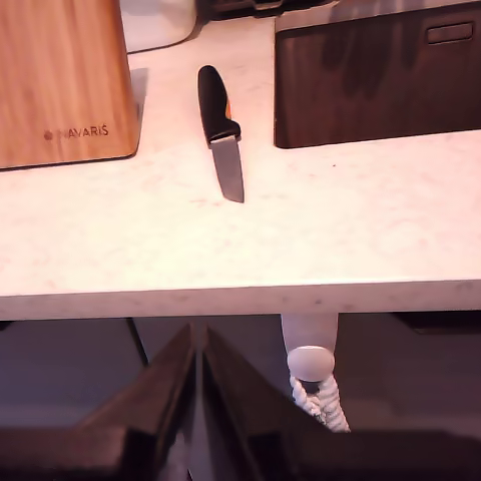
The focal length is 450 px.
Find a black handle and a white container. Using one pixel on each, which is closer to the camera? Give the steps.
Black handle: pixel (218, 125), depth ≈ 31.3 cm
White container: pixel (156, 24), depth ≈ 55.2 cm
Depths: 31.3 < 55.2
Answer: black handle
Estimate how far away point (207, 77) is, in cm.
36.5
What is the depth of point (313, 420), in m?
0.08
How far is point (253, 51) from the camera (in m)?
0.46
